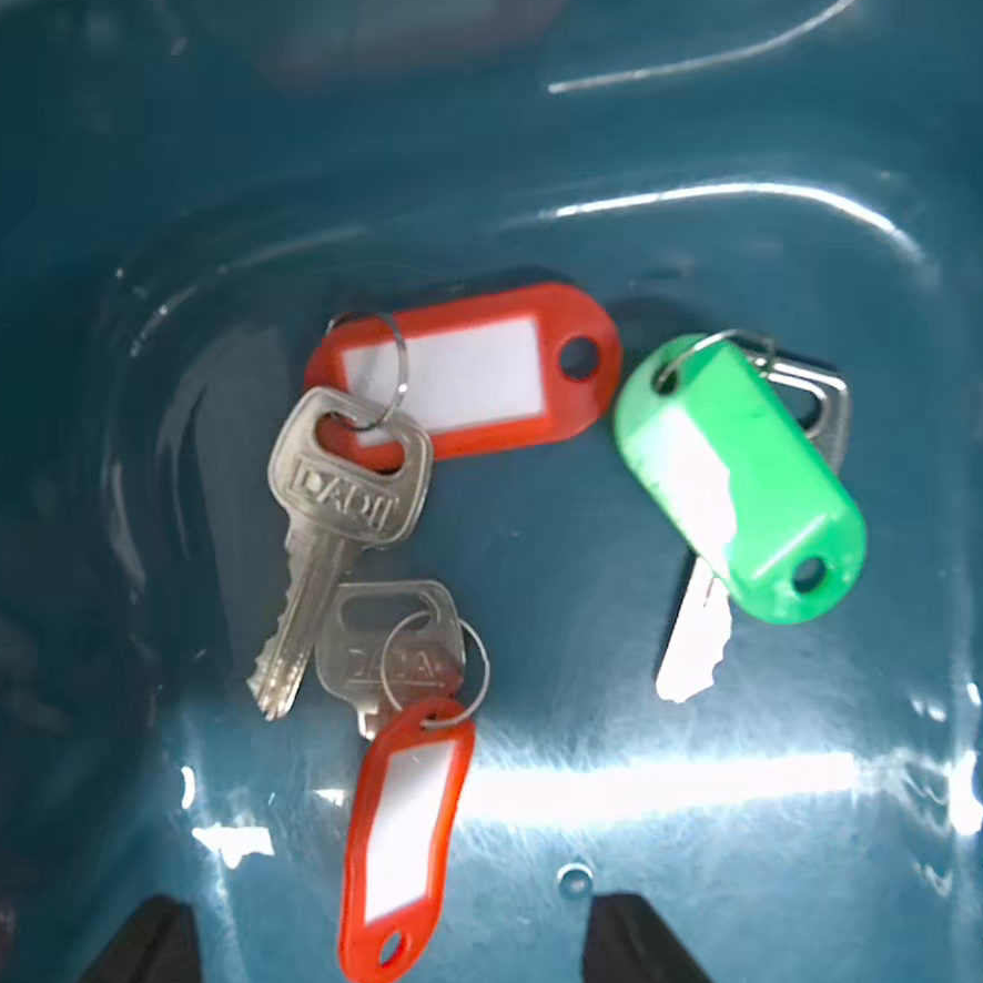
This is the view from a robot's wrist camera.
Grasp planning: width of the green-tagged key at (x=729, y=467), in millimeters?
31 millimeters
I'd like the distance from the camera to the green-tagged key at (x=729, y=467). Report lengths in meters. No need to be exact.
0.11 meters
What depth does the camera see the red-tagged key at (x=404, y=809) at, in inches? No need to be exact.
5 inches
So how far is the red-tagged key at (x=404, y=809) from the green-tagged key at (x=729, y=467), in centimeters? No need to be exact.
7 centimeters
